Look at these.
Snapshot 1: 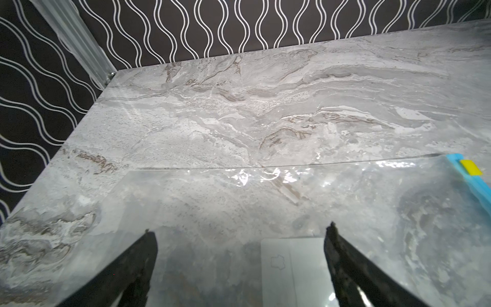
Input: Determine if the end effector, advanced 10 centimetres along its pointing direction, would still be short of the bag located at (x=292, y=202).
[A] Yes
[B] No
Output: B
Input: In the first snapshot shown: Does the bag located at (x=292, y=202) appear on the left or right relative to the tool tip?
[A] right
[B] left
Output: A
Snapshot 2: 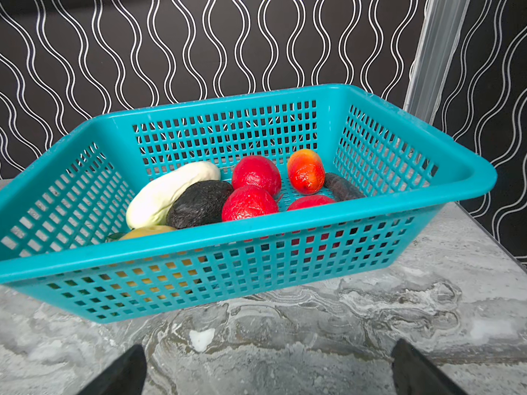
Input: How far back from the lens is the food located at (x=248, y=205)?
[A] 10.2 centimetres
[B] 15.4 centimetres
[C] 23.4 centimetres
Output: C
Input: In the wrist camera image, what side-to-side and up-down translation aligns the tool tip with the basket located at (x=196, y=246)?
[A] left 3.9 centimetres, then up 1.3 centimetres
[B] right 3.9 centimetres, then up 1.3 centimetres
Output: A
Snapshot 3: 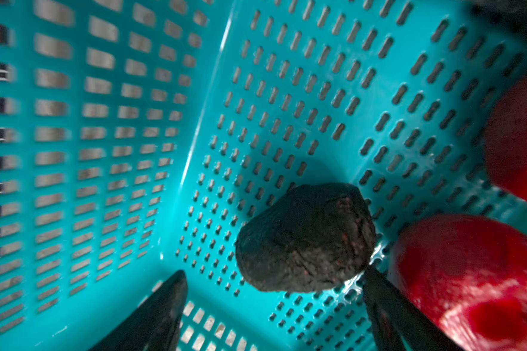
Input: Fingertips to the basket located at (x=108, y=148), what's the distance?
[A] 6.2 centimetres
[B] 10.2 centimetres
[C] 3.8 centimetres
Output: B
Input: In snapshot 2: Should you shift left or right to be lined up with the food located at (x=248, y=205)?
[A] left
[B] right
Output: A
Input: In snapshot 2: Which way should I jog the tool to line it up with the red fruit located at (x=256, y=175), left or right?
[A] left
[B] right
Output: A
